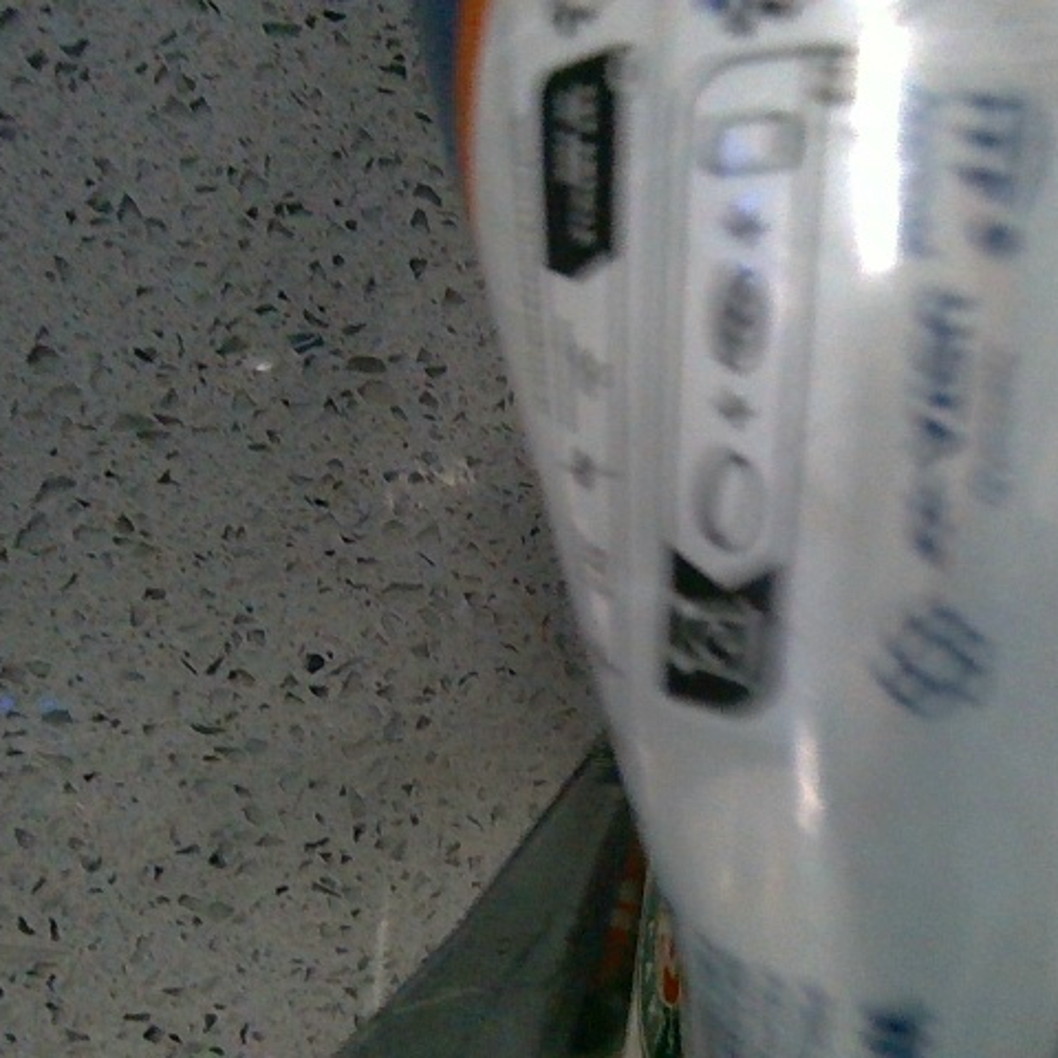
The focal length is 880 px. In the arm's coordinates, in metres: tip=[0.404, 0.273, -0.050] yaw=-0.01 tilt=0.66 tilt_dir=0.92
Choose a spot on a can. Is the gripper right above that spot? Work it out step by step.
Can: at (834, 508)
Where the gripper would land: (609, 685)
Offset right in the image ~ -0.018 m, after correcting for the viewing angle (in raw pixels, the point is right of the landing spot)
Offset up in the image ~ 0.025 m
Image right, in the arm's axes = (cos(yaw), sin(yaw)) = (cos(-0.01), sin(-0.01)) = (1.000, -0.010)
Image up, in the arm's axes = (-sin(yaw), cos(yaw)) = (0.010, 1.000)
Move = offset right * image right + offset up * image up = -0.018 * (1.000, -0.010) + 0.025 * (0.010, 1.000) = (-0.018, 0.025) m
Target = tip + move = (0.404, 0.273) + (-0.018, 0.025) = (0.386, 0.298) m
Length of the move = sqrt((-0.018)**2 + 0.025**2) = 0.031 m
Lined up (within 0.02 m)? 0.031 >= 0.02, so no
